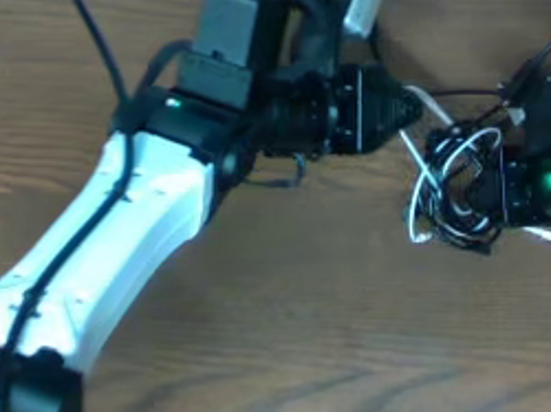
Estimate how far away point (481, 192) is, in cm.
90.6
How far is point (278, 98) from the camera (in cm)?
69.0
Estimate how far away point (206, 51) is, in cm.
63.8
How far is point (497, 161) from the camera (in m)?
0.809
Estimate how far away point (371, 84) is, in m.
0.703
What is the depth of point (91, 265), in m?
0.509
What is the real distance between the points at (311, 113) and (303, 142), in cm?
2.3
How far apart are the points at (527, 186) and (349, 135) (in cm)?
17.9
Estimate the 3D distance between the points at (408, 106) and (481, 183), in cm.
13.3
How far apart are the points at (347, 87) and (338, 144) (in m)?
0.042
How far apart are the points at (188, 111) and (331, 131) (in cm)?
14.2
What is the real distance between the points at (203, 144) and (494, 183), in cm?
37.9
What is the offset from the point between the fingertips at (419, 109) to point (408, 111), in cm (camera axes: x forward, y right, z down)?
-1.0, -1.0, 0.3
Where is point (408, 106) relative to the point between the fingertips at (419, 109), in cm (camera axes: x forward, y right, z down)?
-1.0, -1.0, 0.0
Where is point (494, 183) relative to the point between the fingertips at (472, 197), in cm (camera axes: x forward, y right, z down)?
-2.0, 1.6, -1.1
